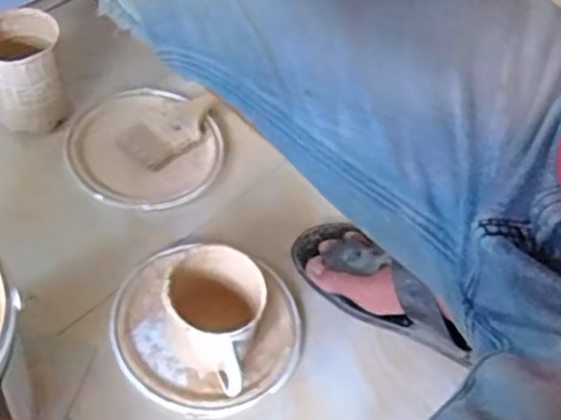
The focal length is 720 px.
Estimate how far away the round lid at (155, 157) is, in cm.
82.9
